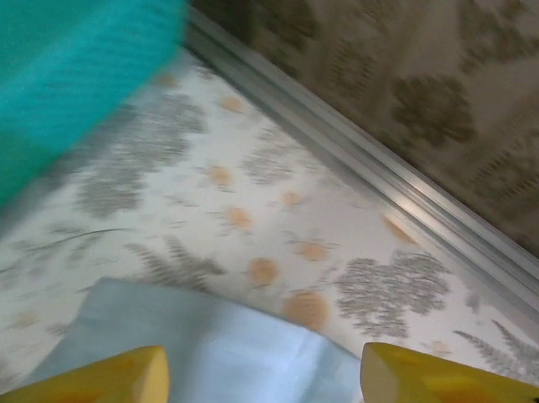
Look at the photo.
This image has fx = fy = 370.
I'm the arm. In my wrist camera, how far is the teal basket near <45, 69> above or below where I'm pointing (cm)? Just the number. Use signs: + is down. -6.5
from the fingertips, is the blue cloth near <261, 384> under 8.7 centimeters away
True or false? false
How far should the hand move laterally to line up with the teal basket near <45, 69> (cm)? Just the number. Use signs: + is left. 11.7
Depth to the teal basket near <45, 69>, please. Give it in cm. Just the number. 19.7
